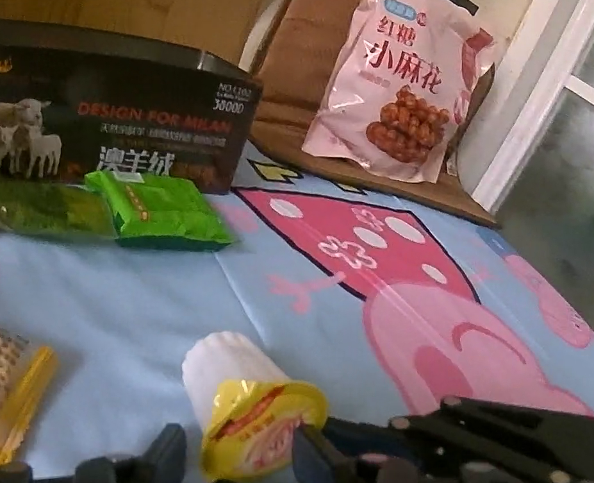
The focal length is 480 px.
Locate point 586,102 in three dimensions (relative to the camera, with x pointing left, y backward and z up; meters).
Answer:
(-0.416, -0.576, 0.215)

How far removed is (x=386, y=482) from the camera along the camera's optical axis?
82 mm

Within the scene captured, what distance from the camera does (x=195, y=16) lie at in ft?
1.447

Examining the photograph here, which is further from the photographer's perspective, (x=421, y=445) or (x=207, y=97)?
(x=207, y=97)

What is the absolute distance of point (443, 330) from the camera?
0.298 metres

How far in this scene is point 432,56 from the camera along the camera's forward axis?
1.555ft

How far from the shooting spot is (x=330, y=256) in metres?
0.316

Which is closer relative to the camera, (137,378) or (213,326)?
(137,378)

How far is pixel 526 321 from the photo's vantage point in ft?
1.251

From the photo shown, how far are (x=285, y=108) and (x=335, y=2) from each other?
0.139m

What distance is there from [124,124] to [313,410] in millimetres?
200

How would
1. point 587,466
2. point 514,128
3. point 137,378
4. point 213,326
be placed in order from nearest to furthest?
point 587,466 → point 137,378 → point 213,326 → point 514,128

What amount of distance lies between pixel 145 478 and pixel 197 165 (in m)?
0.241

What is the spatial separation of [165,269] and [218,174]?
0.352 ft

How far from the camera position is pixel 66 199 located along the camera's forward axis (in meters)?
0.231

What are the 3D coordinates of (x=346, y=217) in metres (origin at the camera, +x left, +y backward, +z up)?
(-0.041, -0.389, 0.020)

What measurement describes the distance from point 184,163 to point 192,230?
73 mm

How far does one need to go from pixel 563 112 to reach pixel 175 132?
0.585 m

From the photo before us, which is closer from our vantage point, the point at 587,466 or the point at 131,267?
the point at 587,466

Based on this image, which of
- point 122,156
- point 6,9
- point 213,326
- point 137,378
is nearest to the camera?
point 137,378

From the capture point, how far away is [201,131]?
293 mm

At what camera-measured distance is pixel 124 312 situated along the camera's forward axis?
0.193 metres

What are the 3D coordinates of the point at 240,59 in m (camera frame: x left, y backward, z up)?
(0.057, -0.501, 0.203)
